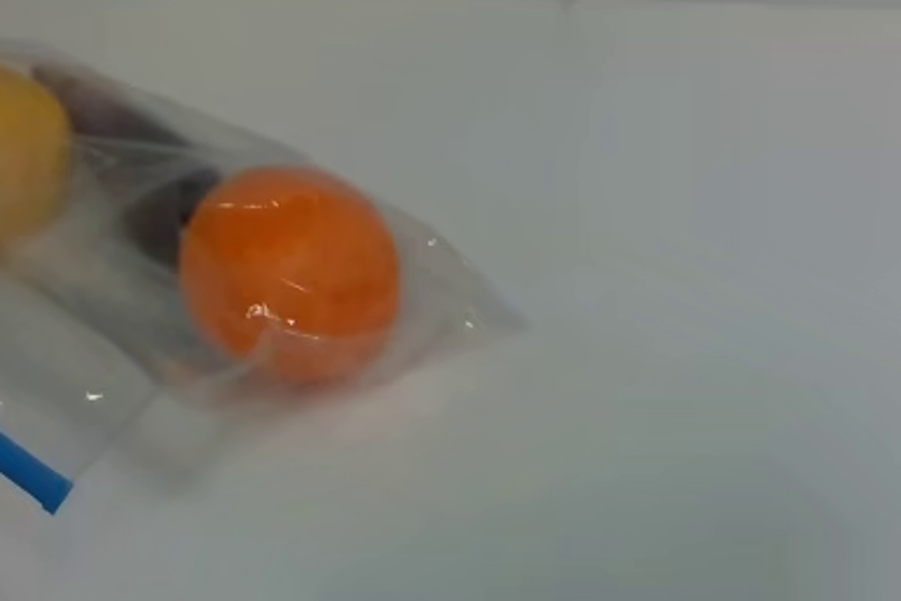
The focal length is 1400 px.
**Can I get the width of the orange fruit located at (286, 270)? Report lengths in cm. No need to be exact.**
That'd be about 8 cm.

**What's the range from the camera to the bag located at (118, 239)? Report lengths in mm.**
563 mm.

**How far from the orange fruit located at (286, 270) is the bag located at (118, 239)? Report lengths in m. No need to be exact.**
Just about 0.12 m.

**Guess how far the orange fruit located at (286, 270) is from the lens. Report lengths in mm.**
It's 479 mm away.

